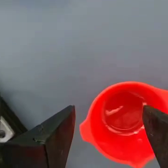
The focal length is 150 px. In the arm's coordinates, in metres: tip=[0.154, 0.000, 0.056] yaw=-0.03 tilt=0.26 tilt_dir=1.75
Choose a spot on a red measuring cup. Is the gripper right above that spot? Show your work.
Red measuring cup: at (124, 118)
Going straight down, the gripper lands at: (107, 96)
Error right in the picture ≈ 0.020 m
Error up in the picture ≈ -0.027 m
Picture right, in the arm's axes = (cos(yaw), sin(yaw)) = (cos(-0.03), sin(-0.03)) = (1.000, -0.030)
Picture up, in the arm's axes = (-sin(yaw), cos(yaw)) = (0.030, 1.000)
Move = error right * picture right + error up * picture up = 0.020 * (1.000, -0.030) + (-0.027) * (0.030, 1.000) = (0.019, -0.028) m
Goal = tip + move = (0.154, 0.000) + (0.019, -0.028) = (0.173, -0.028) m
Length of the move = sqrt(0.019^2 + (-0.028)^2) = 0.034 m
Lined up (within 0.02 m)? 0.034 >= 0.02, so no
